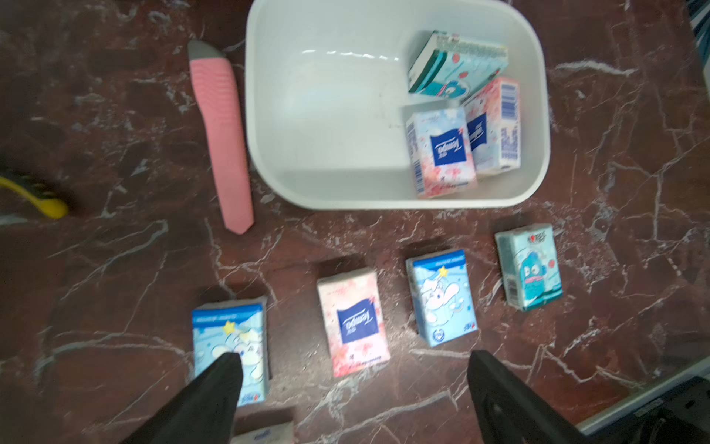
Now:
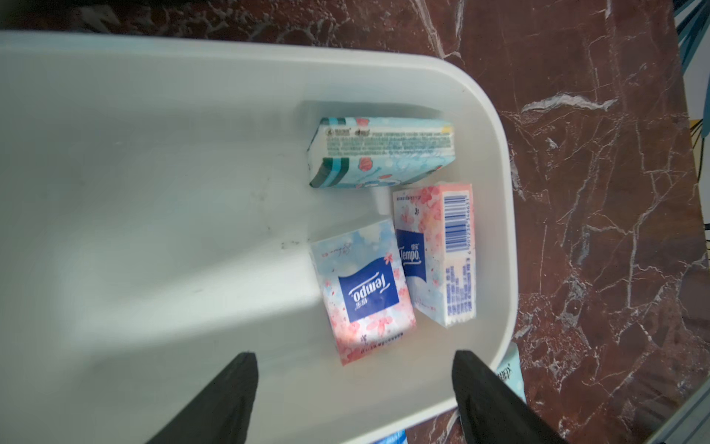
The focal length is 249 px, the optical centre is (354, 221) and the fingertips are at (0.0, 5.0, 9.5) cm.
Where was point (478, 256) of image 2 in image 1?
[522, 134]
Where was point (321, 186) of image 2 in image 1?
[417, 90]
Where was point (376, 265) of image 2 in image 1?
[453, 133]
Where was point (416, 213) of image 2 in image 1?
[481, 102]
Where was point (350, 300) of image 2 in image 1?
[435, 151]
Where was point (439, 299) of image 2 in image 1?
[496, 149]
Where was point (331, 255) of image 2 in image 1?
[426, 121]
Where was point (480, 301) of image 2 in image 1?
[523, 159]
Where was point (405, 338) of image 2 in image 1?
[469, 188]
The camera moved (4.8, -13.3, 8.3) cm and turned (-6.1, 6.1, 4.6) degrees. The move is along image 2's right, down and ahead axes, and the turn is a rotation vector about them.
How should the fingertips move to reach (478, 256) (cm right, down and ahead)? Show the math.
In image 1: (522, 134)
Lens distortion: small
With the camera's turn undone = (522, 134) rotated by (6.1, -6.1, -4.6) degrees = (484, 97)
Shift in y = 97 − 256 = -159 px
Pixels from centre = 97 − 221 = -124 px
Depth = (focal length × move down − pixels from centre × move ahead) ÷ shift = (249 × (-13.3) − (-124) × 8.3) ÷ (-159) = (-3311.7 − (-1029.2)) ÷ (-159) = -2282.5 ÷ (-159) = 14.4 cm
Right of the camera = (x − centre x) × depth ÷ focal length = (478 − 354) × 14.4 ÷ 249 = 7.2 cm
Down from the camera = (y − centre y) × depth ÷ focal length = (256 − 221) × 14.4 ÷ 249 = 2.0 cm
From the fingertips = (right, down, depth) − fingertips = (7.2, 2.0, 14.4) − (0.0, 5.0, 9.5) = (7.2, -3.0, 4.9) cm
Between the fingers? no
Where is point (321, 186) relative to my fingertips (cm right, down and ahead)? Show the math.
In image 1: (417, 90)
Lens distortion: small, but non-square pixels can throw off triangulation
Estimated depth ≈ 15.2 cm
Right of the camera = (x − centre x) × depth ÷ focal length = (321 − 354) × 15.2 ÷ 249 = -2.0 cm
Down from the camera = (y − centre y) × depth ÷ focal length = (186 − 221) × 15.2 ÷ 249 = -2.1 cm
From the fingertips = (right, down, depth) − fingertips = (-2.0, -2.1, 15.2) − (0.0, 5.0, 9.5) = (-2.0, -7.1, 5.7) cm
Between the fingers? no
